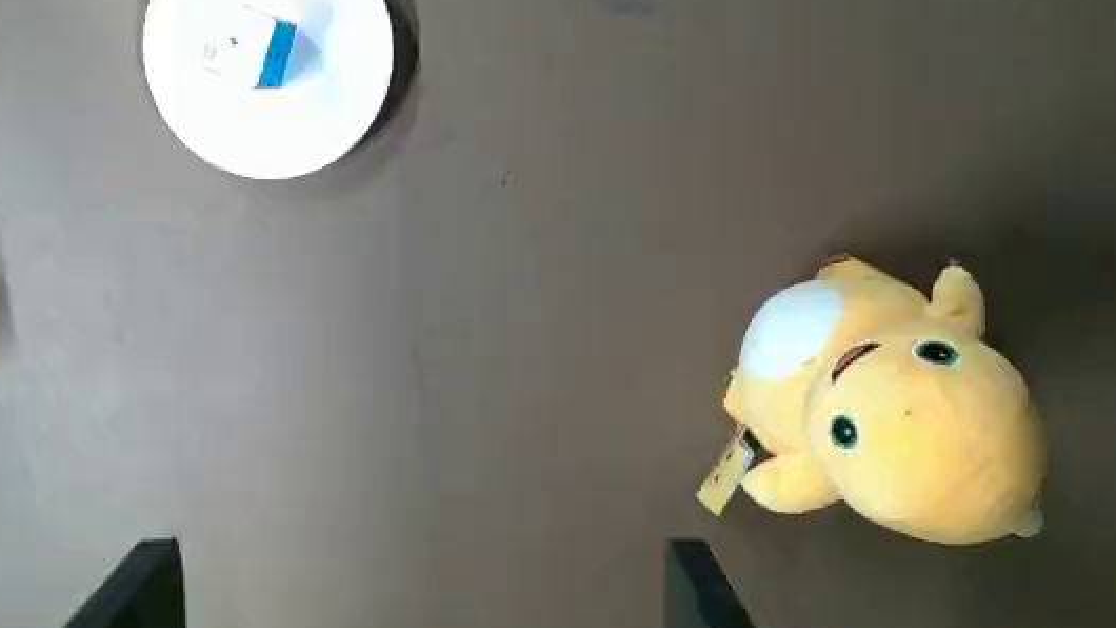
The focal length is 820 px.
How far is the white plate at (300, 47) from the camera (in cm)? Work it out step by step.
True span ≈ 18.2 cm
Endpoints: (144, 47), (392, 47)
Span in pixels = 392 - 144 = 248 px
Distance from the camera = focal length × true span / span in pixels = 820 × 18.2 / 248 = 60.2 cm
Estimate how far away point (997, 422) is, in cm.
38.5
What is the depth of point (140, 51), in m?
0.61
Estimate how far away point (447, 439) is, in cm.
63.5
